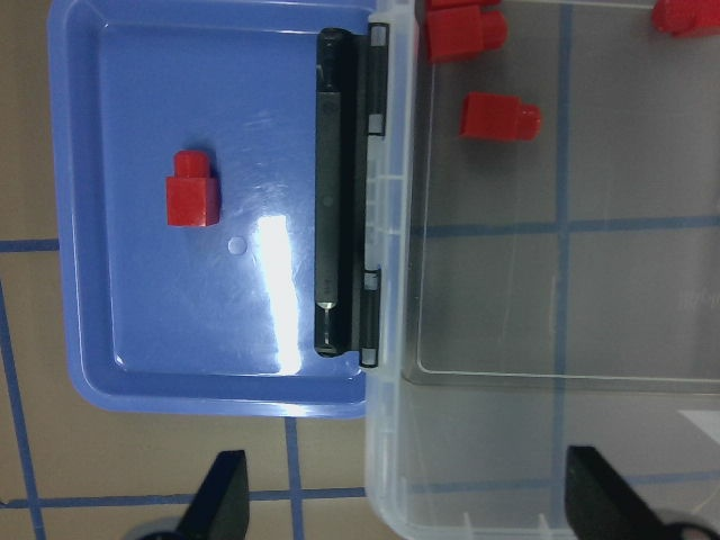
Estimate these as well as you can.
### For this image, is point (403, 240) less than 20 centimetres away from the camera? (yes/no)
no

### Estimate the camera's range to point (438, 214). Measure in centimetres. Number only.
42.4

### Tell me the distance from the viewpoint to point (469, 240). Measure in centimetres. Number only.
42.8

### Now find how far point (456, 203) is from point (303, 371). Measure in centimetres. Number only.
19.2

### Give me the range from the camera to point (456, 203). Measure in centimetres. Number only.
42.3

